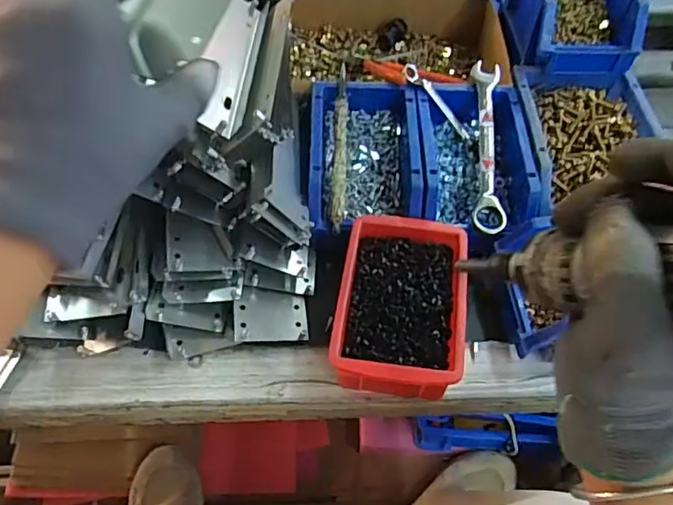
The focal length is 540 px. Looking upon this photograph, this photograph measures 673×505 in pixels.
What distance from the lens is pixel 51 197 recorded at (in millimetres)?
238

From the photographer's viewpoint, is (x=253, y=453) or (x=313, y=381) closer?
(x=313, y=381)

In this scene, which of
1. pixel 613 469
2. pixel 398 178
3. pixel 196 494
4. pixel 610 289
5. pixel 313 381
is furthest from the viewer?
pixel 196 494

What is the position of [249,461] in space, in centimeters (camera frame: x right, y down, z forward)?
(-11.8, 28.5, 72.0)

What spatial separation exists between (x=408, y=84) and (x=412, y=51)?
149 millimetres

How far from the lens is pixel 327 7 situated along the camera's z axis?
0.672 meters

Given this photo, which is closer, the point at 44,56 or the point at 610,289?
the point at 610,289

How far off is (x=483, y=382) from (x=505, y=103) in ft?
0.919

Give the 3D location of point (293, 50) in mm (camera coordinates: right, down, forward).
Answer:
(-52, -241, 656)

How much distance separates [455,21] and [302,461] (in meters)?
0.612

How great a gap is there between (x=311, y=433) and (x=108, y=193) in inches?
23.10

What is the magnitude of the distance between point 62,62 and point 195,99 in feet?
0.217

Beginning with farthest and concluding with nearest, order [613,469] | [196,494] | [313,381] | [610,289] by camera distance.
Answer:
[196,494], [313,381], [613,469], [610,289]

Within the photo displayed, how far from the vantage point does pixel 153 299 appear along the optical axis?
1.439 ft

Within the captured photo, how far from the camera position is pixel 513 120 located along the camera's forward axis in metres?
0.526

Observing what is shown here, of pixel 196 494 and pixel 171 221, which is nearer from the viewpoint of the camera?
pixel 171 221

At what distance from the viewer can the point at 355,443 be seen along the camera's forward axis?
76.4 centimetres

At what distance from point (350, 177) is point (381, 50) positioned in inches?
8.85

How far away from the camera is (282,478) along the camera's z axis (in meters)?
0.727

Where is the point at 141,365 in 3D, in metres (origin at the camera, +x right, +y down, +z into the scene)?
(-0.158, 0.092, 0.435)

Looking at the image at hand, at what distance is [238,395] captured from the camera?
1.380 feet

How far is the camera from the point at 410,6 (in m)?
0.658

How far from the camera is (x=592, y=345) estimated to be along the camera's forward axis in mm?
203
